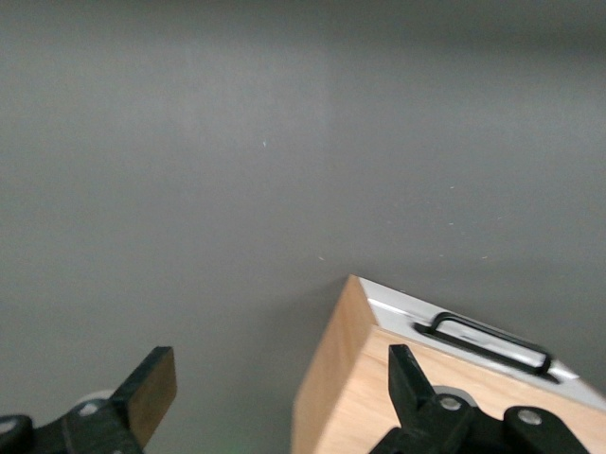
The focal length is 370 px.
1. Find the depth of the spot at pixel (x=140, y=49).
55.1 centimetres
2. What's the depth to the spot at pixel (x=236, y=305)?
62.6 centimetres
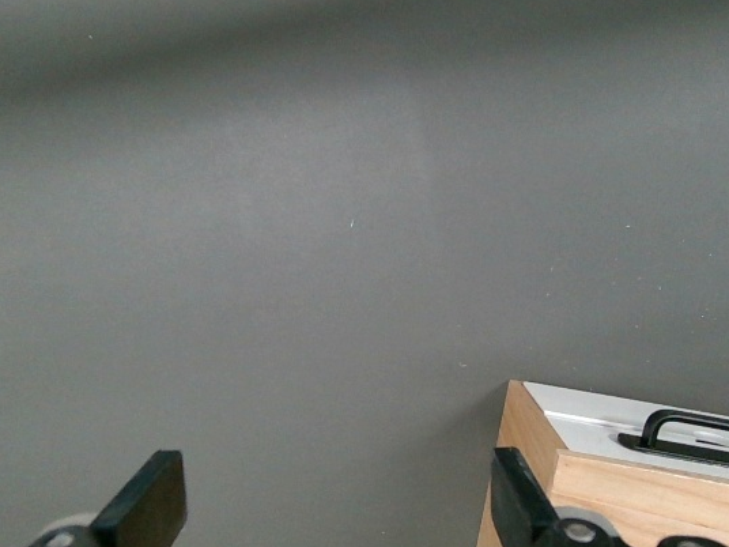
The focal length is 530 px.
3. Find the depth of the spot at pixel (x=468, y=236).
59.6 centimetres
4. What's the depth to the spot at pixel (x=117, y=451)?
65.5 centimetres
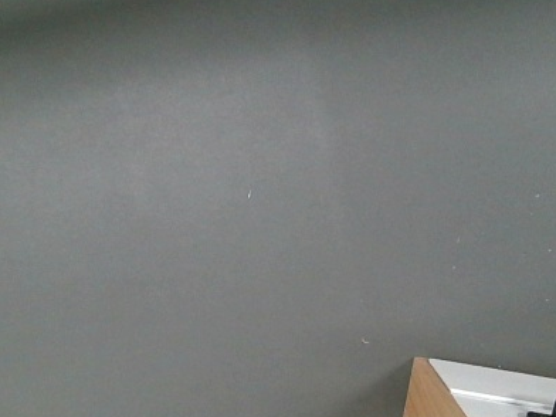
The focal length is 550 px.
5. Find the depth of the spot at pixel (x=148, y=410).
61.8 centimetres
6. What's the depth to the spot at pixel (x=278, y=138)?
60.5 centimetres
